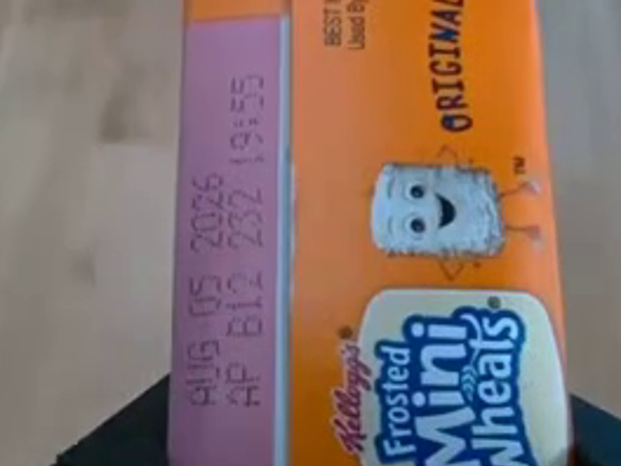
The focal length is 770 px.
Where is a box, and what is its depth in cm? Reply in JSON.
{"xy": [368, 434], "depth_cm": 7.7}
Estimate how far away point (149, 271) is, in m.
0.243
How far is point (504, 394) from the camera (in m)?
0.078
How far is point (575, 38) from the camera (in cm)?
30.4
